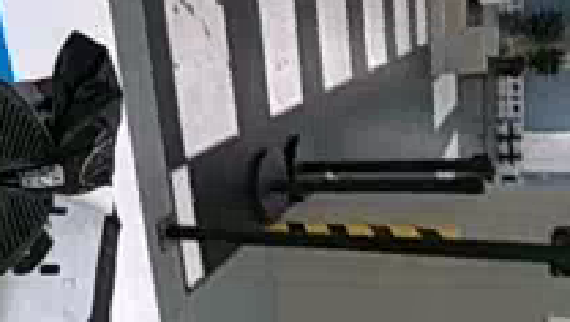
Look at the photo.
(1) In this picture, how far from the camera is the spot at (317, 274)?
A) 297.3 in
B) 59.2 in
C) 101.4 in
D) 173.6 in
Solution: C
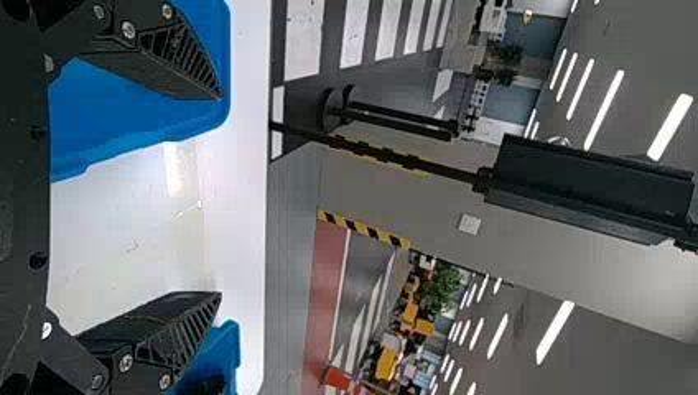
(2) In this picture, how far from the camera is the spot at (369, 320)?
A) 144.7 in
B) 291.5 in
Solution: B
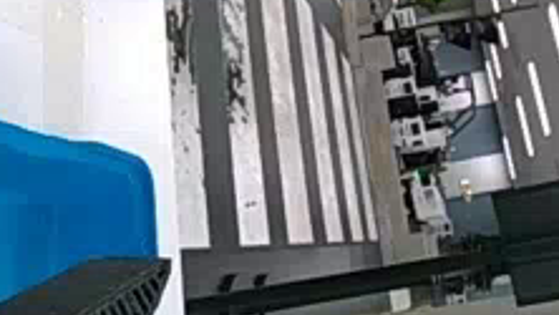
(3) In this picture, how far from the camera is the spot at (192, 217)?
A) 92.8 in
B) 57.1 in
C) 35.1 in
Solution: A
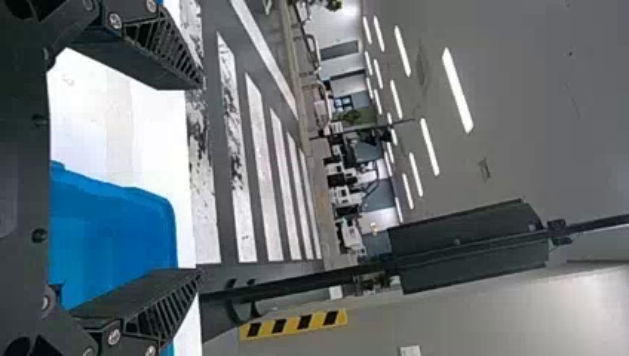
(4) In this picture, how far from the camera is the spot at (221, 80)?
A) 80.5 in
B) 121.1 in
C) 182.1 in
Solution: B
